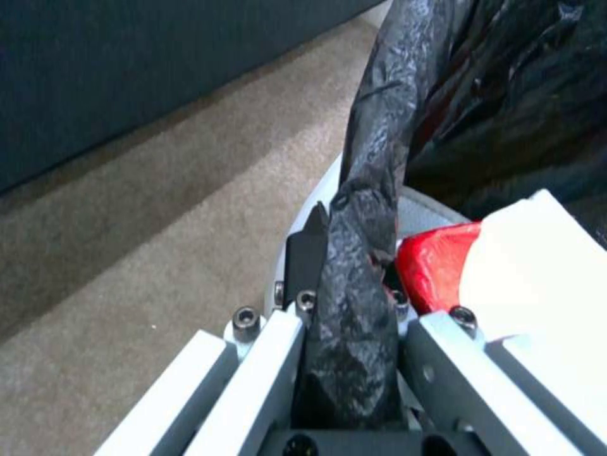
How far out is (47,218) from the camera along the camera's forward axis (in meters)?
0.413

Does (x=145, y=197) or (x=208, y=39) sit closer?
(x=208, y=39)

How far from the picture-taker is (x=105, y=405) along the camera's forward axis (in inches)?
13.76

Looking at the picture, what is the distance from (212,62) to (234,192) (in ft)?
0.589

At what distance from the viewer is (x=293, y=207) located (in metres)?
0.529

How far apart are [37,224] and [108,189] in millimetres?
89

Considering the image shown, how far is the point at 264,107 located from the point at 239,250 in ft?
0.784

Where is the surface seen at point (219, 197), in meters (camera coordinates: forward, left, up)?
(0.495, 0.132, 0.031)

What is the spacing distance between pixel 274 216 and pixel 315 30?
21.9 centimetres

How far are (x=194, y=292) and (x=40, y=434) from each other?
0.191m

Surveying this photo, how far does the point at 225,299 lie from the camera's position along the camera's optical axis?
17.13 inches

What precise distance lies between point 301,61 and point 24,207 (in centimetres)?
52.7

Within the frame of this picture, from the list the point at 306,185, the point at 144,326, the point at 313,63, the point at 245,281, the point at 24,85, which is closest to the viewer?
the point at 24,85

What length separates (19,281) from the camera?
376 mm

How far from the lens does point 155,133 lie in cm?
50.8

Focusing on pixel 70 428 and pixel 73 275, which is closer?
pixel 70 428

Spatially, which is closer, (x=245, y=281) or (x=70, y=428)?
(x=70, y=428)

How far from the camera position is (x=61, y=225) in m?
0.414

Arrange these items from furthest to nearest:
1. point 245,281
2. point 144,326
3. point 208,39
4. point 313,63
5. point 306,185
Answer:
point 313,63
point 306,185
point 245,281
point 144,326
point 208,39

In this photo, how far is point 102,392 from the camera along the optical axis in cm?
35.3

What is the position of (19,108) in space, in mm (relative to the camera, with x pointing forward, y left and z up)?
(211, 193, 59)

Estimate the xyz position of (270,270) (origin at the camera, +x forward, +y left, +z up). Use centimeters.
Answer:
(47.1, 4.8, -5.3)

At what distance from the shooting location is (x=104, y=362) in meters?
0.366
